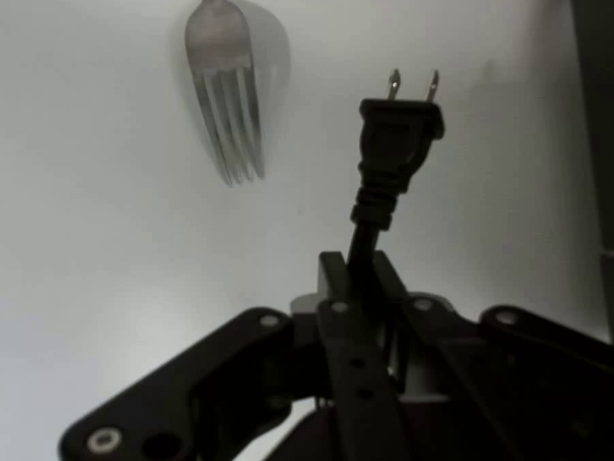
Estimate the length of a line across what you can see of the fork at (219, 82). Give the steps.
Actual size ≈ 2.6 cm
Edge pixels: (192, 86), (255, 77)
Size in the image = √((255 - 192)² + (86 - 77)²) = 64 px
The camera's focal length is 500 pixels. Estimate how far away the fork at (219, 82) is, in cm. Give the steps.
Distance from the camera = focal length · actual size / size in the image = 500 · 2.6 / 64 = 20.3 cm
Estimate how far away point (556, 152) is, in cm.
23.3
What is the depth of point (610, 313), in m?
0.234
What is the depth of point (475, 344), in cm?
10.5
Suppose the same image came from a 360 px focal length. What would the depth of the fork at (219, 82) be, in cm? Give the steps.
Distance from the camera = focal length · actual size / size in the image = 360 · 2.6 / 64 = 14.6 cm
